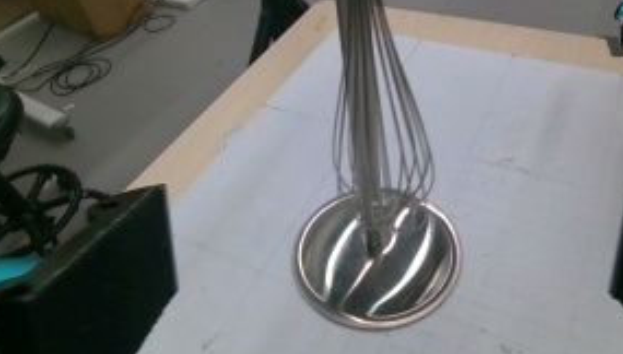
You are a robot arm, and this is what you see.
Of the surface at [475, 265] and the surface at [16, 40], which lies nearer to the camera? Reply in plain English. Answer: Of the surface at [475, 265] and the surface at [16, 40], the shallower in depth is the surface at [475, 265].
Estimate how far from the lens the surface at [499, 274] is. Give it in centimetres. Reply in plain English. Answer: The distance from the camera to the surface at [499, 274] comes out to 38.3 centimetres.
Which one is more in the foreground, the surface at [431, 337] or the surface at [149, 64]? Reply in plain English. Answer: In the depth comparison of the surface at [431, 337] and the surface at [149, 64], the closer one is the surface at [431, 337].
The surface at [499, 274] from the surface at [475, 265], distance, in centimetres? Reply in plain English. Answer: Measured in 3D, the distance from the surface at [499, 274] to the surface at [475, 265] is 2.0 centimetres.
